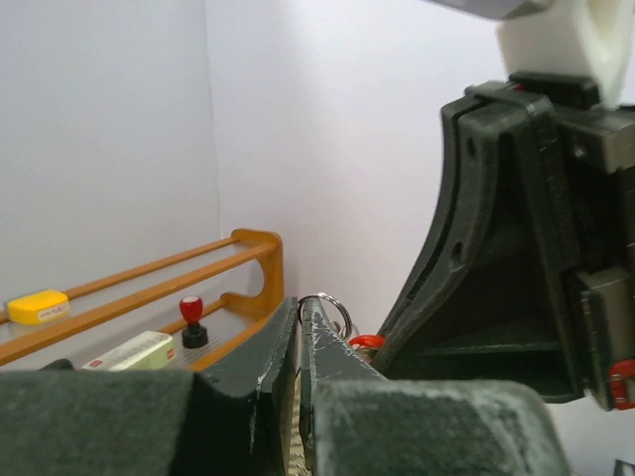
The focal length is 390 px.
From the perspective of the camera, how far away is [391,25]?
58.5 cm

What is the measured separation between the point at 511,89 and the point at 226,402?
0.403 ft

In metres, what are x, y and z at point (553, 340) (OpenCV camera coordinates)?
(0.076, 0.033, 0.126)

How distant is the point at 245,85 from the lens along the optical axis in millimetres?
729

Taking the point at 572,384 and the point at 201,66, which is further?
the point at 201,66

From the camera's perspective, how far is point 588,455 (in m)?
0.58

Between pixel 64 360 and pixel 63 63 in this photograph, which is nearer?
pixel 64 360

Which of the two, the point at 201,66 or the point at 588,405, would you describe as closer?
the point at 588,405

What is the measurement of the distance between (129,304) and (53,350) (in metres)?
0.19

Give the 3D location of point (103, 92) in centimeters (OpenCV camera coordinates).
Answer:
(-33.1, -22.5, 57.7)

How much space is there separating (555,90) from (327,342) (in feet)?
0.30

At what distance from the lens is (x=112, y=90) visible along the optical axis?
1.933 feet

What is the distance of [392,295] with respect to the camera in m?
0.68

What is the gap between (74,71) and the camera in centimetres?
54.0

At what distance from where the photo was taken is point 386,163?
0.63 meters

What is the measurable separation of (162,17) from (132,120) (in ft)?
0.63

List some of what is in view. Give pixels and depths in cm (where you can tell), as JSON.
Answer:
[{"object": "keyring", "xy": [337, 307]}, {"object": "red-topped stamp", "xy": [190, 320], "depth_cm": 60.3}, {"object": "wooden shelf", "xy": [253, 249], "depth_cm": 63.4}]

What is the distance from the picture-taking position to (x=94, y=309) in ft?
1.35
